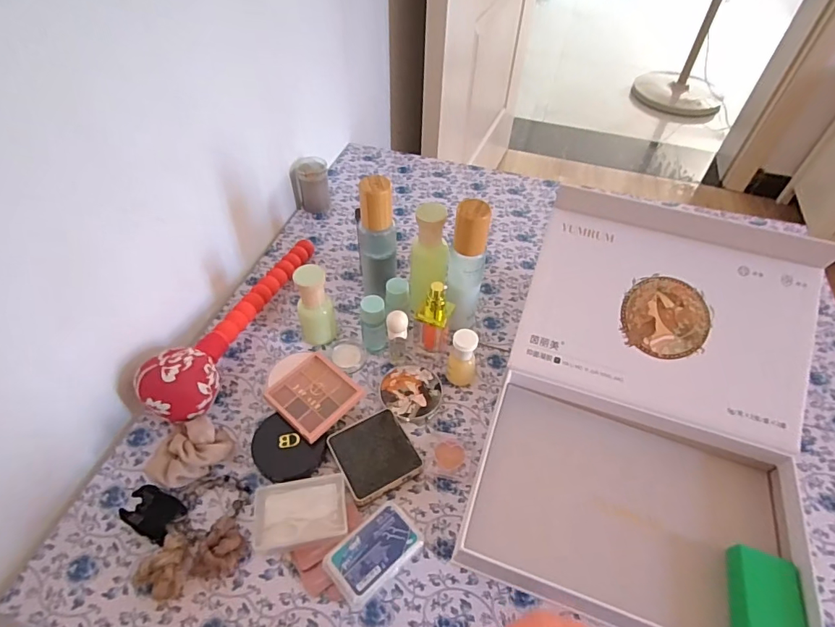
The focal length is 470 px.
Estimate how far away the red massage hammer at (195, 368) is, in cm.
55.2
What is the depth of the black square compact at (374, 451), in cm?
46.2
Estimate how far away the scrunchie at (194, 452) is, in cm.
44.8
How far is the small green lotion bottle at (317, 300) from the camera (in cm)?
53.2
